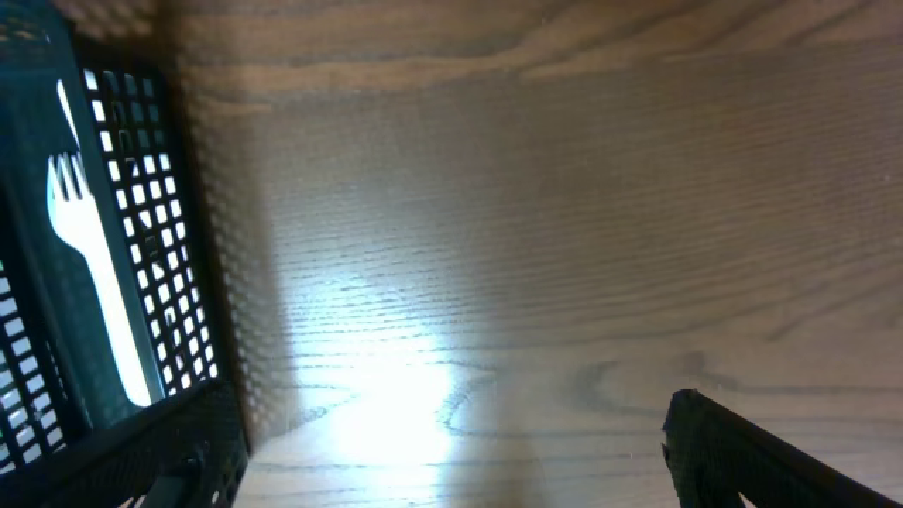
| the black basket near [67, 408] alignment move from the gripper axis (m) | left 0.238, down 0.135 |
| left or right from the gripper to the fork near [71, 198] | left |
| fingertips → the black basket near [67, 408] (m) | 0.308 |
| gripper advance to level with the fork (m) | 0.165 |
